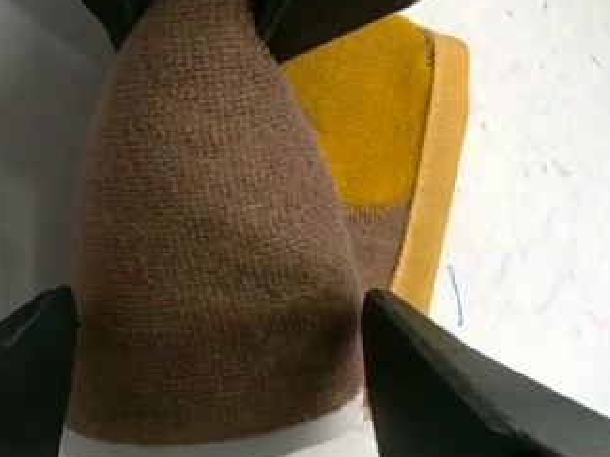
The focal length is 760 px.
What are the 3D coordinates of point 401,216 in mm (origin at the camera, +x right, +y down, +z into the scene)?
(27, -4, 221)

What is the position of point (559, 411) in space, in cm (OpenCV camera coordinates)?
(2.9, 2.1, 9.0)

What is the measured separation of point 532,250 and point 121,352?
23.0 cm

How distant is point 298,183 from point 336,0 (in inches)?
1.38

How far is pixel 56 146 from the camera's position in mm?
177

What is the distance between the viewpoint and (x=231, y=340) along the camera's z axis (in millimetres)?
134

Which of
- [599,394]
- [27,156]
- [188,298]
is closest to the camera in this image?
[188,298]

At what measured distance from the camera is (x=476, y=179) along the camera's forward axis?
0.30m

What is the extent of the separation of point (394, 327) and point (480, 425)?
0.04 metres

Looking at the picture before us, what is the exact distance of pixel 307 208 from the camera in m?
0.14

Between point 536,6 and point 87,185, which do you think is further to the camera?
point 536,6

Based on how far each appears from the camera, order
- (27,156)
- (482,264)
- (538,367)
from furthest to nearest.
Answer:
(538,367) > (482,264) > (27,156)

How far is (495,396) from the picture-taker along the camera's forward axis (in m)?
0.09

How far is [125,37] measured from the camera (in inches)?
5.64

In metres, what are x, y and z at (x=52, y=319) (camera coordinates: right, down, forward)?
(-0.044, 0.016, 0.128)

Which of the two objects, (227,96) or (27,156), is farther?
(27,156)

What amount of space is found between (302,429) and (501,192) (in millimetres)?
189

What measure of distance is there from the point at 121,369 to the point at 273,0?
0.07m

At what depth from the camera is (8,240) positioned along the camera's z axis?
0.17 meters

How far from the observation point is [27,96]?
0.17 metres

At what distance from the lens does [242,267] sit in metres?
0.13

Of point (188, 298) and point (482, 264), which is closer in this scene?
point (188, 298)

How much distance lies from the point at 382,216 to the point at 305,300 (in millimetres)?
84
